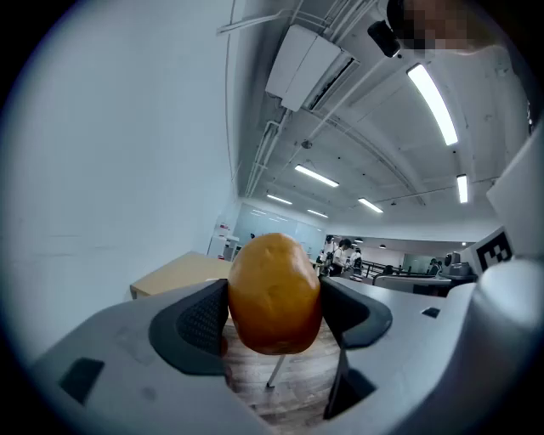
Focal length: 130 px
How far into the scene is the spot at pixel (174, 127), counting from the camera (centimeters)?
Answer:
41.6 centimeters
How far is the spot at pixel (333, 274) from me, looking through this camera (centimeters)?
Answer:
229.8 centimeters
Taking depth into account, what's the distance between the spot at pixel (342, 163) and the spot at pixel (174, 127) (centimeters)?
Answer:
359.9 centimeters
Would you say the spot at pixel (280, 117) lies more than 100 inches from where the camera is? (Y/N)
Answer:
N
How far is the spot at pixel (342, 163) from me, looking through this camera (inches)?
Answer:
118.6 inches
